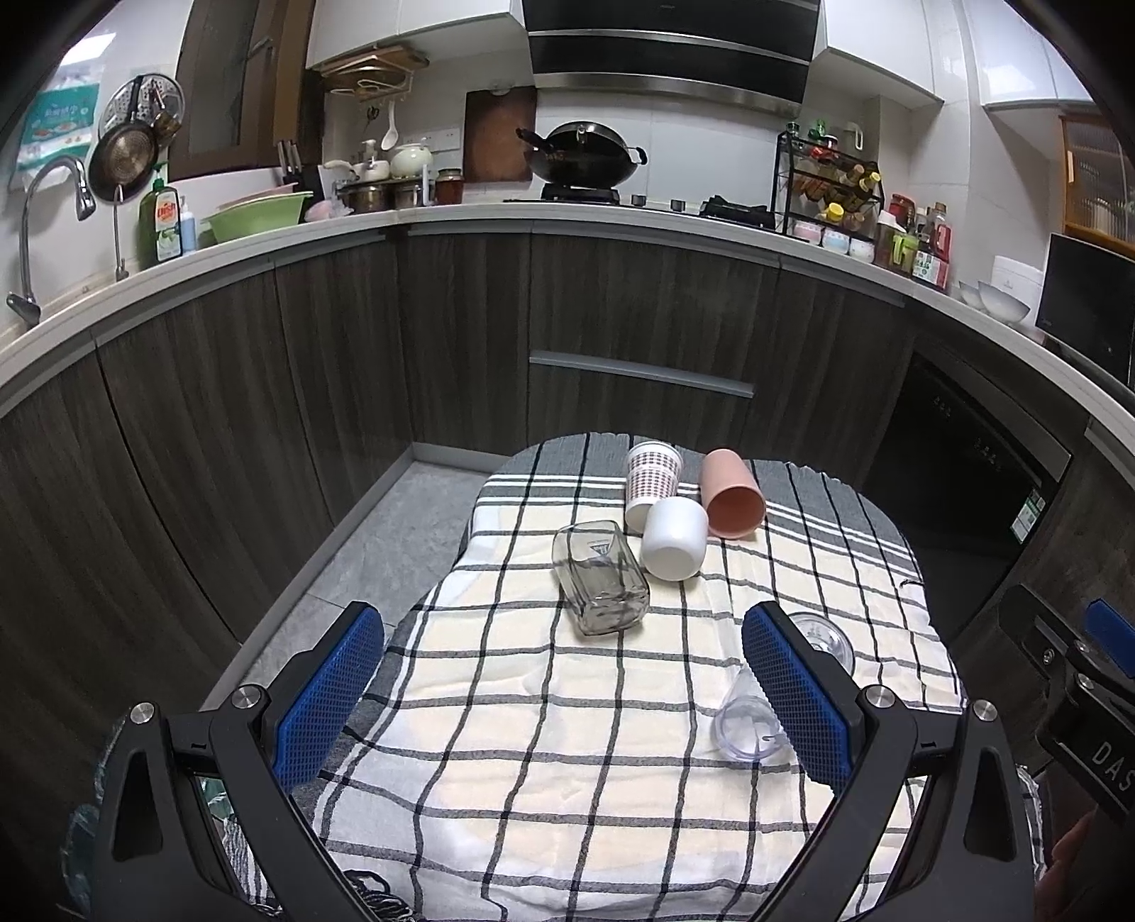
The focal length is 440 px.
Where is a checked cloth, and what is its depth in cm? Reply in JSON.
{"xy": [533, 711], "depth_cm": 31.4}
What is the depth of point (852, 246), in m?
0.969
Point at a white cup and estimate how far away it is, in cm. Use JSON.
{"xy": [673, 536], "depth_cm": 41.1}
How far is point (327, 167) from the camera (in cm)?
108.0
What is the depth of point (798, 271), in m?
0.843
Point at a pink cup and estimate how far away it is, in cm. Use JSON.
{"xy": [731, 502], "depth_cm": 50.2}
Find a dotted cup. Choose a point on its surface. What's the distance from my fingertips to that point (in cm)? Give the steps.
Where the fingertips would meet: pixel (561, 595), depth ~ 13.1 cm
Dotted cup: pixel (650, 479), depth ~ 49.0 cm
Ahead = object depth - fingertip depth = 49.0 - 13.1 = 35.9 cm
Right of the fingertips ~ 10.1 cm
Down from the fingertips ~ -3.8 cm
Straight-line distance = sqrt(ahead**2 + right**2 + down**2) = sqrt(35.9**2 + 10.1**2 + (-3.8)**2) = 37.5 cm
